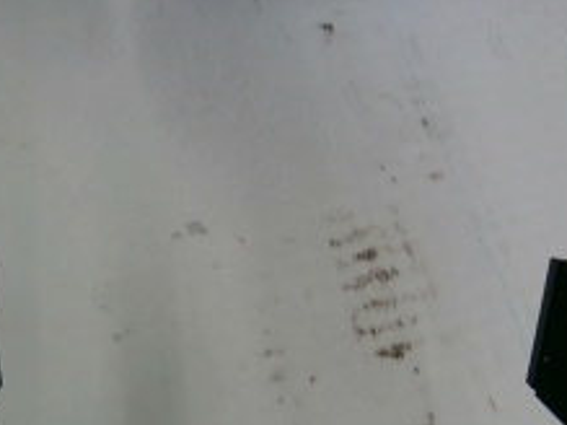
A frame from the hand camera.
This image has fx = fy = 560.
Question: Of the spot at column 563, row 384 and the spot at column 324, row 117, which is a longer way from the camera?
Answer: spot at column 324, row 117

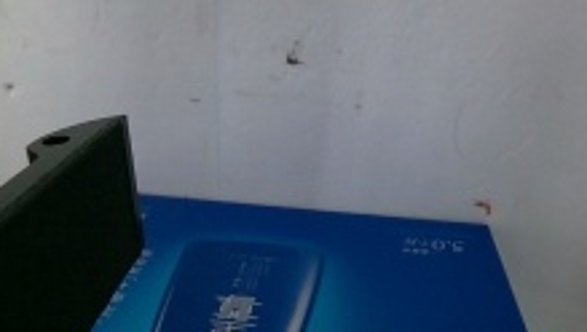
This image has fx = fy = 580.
Question: Of the spot at column 143, row 97 and the spot at column 234, row 293, which is a longer way from the camera?
Answer: spot at column 143, row 97

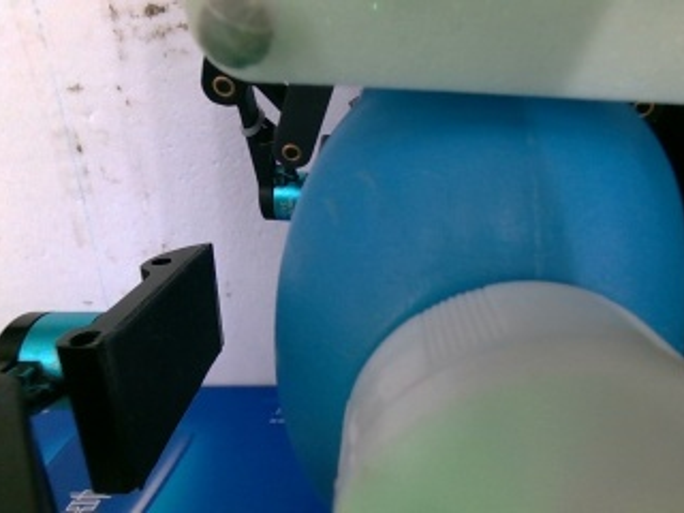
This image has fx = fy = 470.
Question: Of the spot at column 105, row 78 and the spot at column 227, row 364, which is a longer way from the camera?
Answer: spot at column 227, row 364

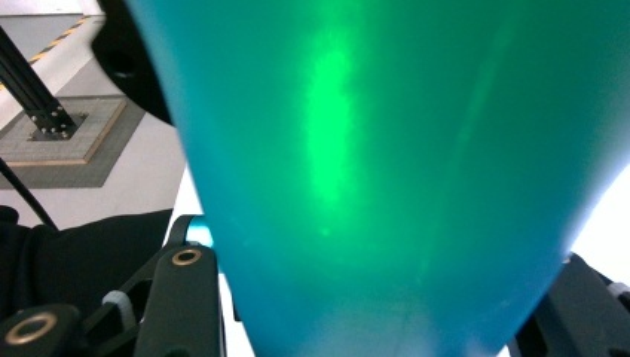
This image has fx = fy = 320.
Question: Of the spot at column 89, row 173 and the spot at column 75, row 26, which is a longer way from the camera?
Answer: spot at column 75, row 26

